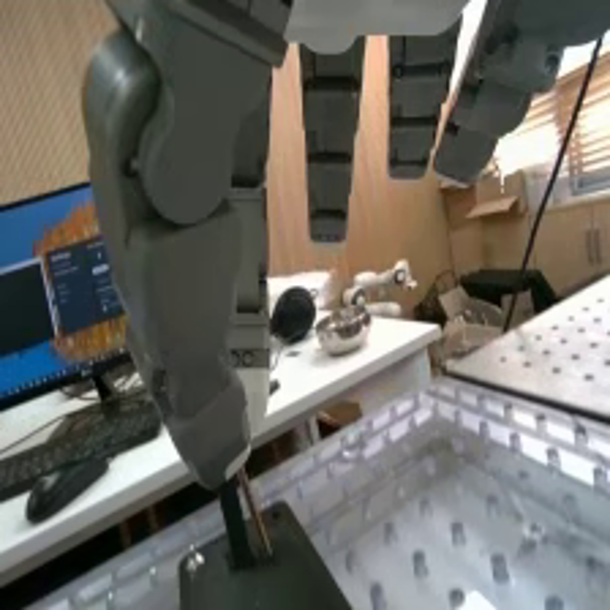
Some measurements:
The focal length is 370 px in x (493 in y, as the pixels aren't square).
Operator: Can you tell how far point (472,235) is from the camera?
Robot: 3.09 m
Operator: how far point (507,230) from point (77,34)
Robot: 3.07 m
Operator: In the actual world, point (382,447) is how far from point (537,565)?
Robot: 0.13 m
